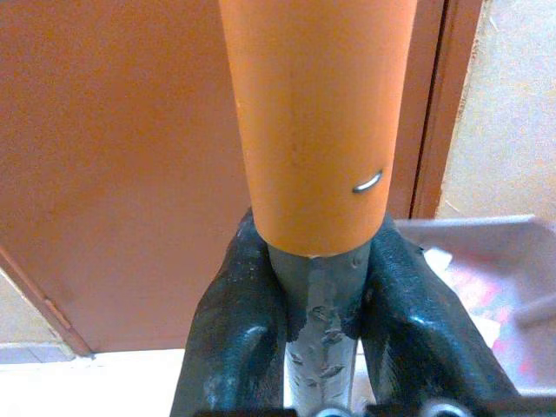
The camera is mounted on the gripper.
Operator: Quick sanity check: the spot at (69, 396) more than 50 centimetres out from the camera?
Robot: yes
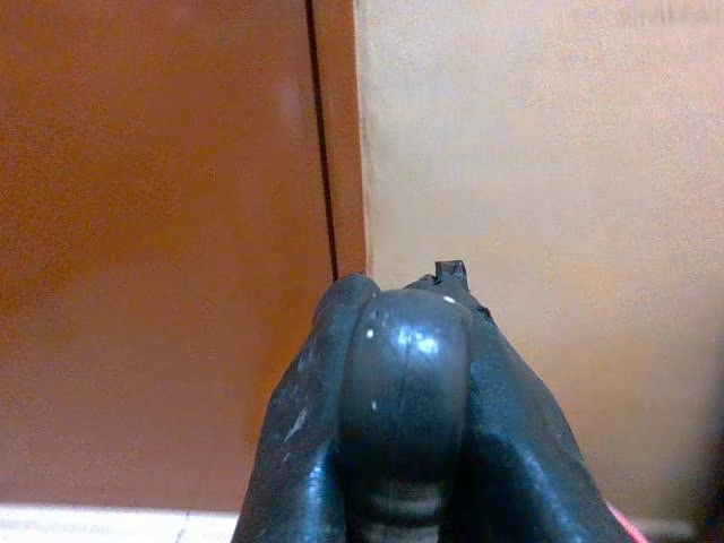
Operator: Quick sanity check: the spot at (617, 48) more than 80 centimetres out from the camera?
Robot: no
